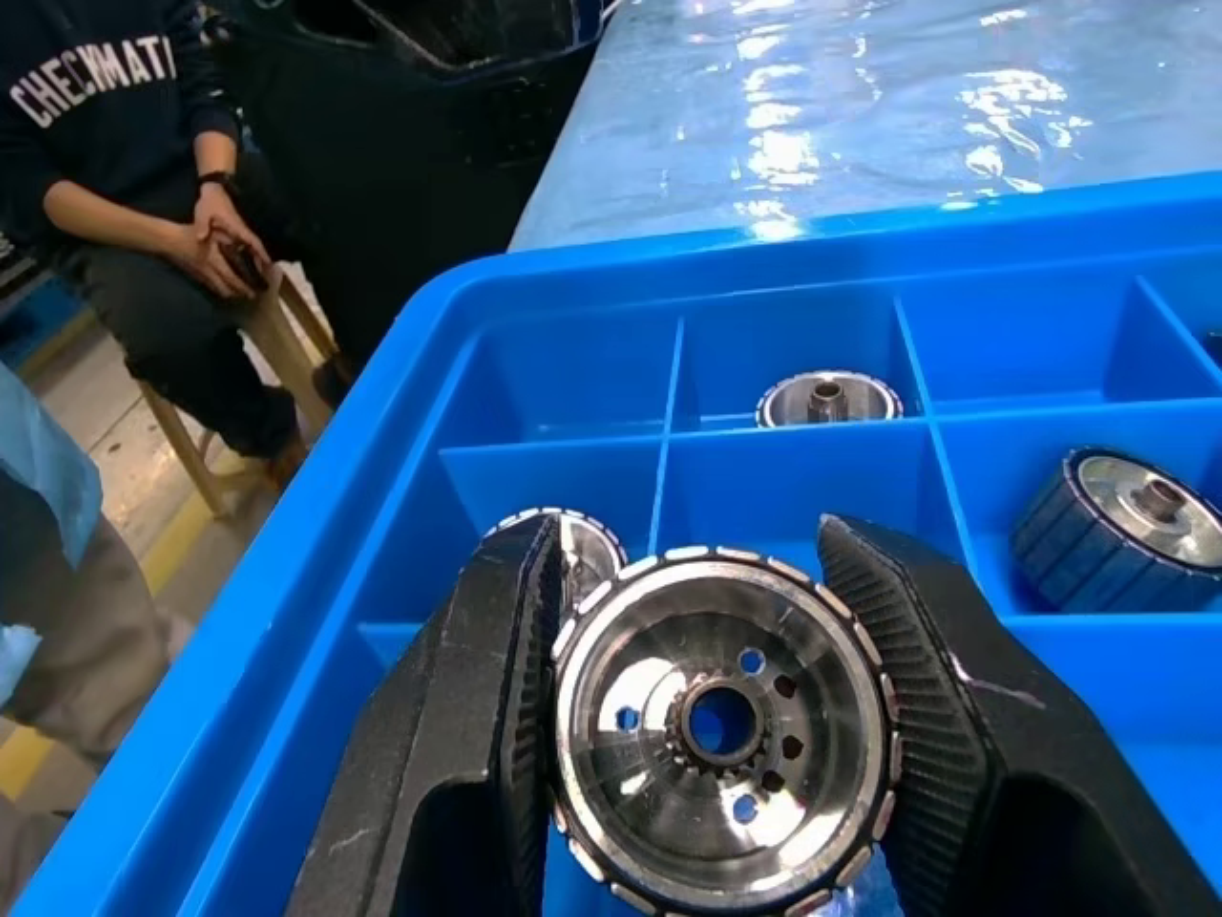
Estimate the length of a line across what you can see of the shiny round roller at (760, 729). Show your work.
Physical span ≈ 3.4 cm
Edge pixels: (557, 732), (895, 728)
Span in pixels = √((895 - 557)² + (732 - 728)²) = 338 px
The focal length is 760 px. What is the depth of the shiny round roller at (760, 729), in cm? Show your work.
Depth = focal length × physical span / span in pixels = 760 × 3.4 / 338 = 7.6 cm
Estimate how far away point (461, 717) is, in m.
0.064
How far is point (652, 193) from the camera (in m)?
0.364
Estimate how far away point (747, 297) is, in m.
0.187
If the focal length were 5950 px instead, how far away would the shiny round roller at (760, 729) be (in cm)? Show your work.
Depth = focal length × physical span / span in pixels = 5950 × 3.4 / 338 = 59.9 cm
